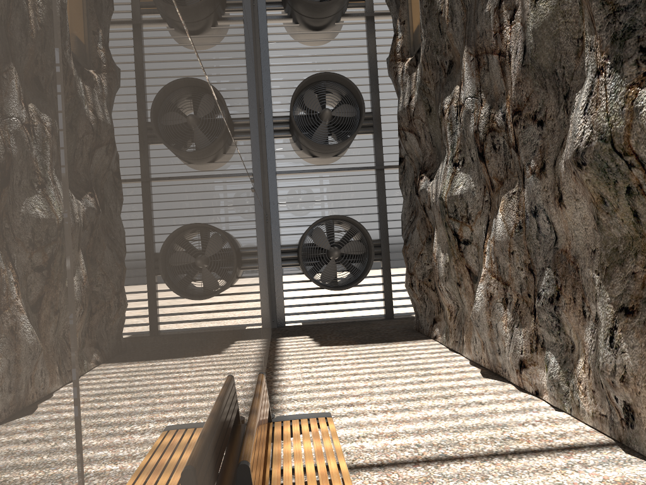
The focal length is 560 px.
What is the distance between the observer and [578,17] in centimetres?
468

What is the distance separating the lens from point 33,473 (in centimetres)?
69

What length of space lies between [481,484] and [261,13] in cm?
1201

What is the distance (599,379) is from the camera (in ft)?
14.8

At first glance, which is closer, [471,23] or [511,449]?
[511,449]

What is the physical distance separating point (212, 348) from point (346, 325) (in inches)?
405

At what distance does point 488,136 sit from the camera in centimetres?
662

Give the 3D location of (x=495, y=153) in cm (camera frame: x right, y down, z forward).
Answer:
(202, -105, 655)

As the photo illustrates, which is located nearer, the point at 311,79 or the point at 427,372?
the point at 427,372

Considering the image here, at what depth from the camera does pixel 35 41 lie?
776 mm

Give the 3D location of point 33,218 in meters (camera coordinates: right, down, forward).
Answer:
(-0.38, -0.03, 0.74)

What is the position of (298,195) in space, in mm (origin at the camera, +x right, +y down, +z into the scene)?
(-576, -1115, 13277)

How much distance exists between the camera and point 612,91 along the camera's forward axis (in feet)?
13.1

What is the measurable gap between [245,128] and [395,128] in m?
8.09

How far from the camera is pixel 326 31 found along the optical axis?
1320 cm

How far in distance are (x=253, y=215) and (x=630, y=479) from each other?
458 centimetres

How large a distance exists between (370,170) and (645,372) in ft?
32.0

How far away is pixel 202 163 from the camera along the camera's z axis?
2.41 meters

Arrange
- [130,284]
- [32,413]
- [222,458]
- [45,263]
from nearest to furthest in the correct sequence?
[32,413] → [45,263] → [130,284] → [222,458]

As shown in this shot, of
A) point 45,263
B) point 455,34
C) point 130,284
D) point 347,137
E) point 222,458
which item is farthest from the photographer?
point 347,137

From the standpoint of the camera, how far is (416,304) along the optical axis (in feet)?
34.5

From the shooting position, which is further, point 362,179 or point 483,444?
point 362,179

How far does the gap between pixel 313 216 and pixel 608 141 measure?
943 cm
